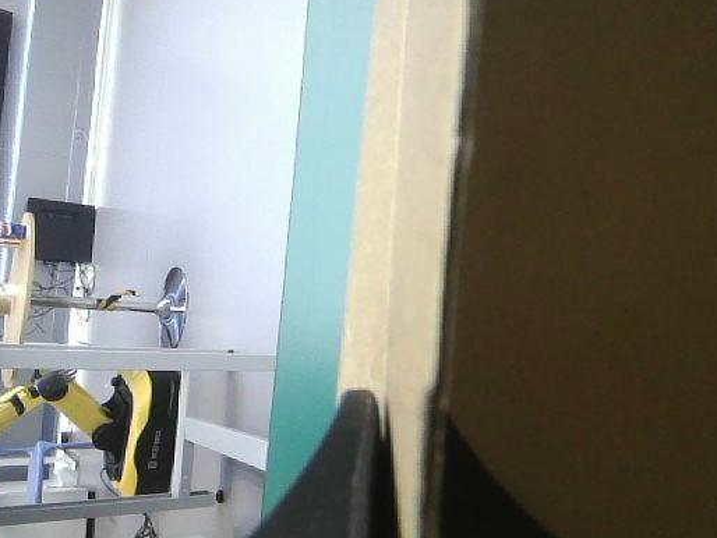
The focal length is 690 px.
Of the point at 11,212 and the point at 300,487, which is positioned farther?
the point at 11,212

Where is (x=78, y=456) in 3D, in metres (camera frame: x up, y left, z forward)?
(-1.005, 1.492, 3.799)

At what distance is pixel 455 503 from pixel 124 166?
178.36 inches

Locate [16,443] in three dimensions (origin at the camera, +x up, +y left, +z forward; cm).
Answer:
(-88.4, 172.4, 360.0)

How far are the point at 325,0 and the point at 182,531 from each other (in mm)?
2832

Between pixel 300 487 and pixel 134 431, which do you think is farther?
pixel 134 431

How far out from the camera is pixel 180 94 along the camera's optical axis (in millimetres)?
3611

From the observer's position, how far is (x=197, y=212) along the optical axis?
129.35 inches

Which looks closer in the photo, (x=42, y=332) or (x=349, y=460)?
(x=349, y=460)

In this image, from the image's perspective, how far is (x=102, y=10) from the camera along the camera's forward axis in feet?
15.138

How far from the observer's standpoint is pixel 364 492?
0.084m

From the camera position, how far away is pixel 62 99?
4.467 metres

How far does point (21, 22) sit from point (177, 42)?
4.322 ft

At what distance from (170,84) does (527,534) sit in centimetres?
394.8

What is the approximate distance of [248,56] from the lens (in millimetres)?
2944

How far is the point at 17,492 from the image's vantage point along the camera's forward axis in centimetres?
354.8

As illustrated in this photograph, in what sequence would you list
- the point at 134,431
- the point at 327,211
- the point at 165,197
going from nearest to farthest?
the point at 327,211
the point at 134,431
the point at 165,197

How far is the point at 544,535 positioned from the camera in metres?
0.073

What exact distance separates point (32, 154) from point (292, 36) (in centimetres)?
247.8

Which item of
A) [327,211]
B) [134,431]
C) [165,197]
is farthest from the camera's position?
[165,197]

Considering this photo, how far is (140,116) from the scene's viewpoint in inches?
163.36

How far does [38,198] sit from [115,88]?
0.895 metres

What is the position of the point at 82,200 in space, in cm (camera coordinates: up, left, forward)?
(44.6, 176.8, 453.4)
